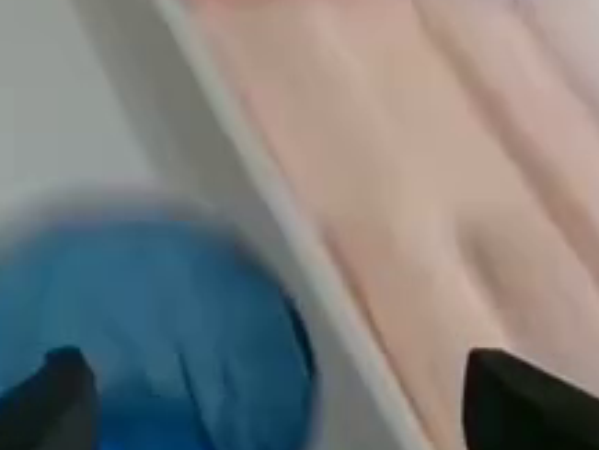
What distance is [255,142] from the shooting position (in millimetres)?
346

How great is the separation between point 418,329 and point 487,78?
12.7 centimetres

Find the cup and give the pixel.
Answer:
(114,407)

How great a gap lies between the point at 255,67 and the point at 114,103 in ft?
0.204

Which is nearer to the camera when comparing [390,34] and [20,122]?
[20,122]

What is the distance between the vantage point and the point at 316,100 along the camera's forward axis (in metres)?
0.379

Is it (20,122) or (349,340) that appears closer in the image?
(349,340)

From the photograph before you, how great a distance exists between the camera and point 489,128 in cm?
38.1

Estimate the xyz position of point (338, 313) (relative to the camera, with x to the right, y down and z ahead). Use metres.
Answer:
(0.013, 0.031, 0.321)

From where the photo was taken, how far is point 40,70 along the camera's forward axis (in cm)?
36.7

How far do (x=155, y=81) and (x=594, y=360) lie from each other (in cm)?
20.1

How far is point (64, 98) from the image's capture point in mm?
362

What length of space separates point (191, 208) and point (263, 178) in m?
0.030

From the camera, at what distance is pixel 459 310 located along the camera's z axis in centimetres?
33.6

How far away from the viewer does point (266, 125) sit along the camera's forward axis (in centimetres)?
36.8

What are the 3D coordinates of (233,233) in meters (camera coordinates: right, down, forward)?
(-0.026, 0.003, 0.339)

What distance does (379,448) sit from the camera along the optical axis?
0.295 meters
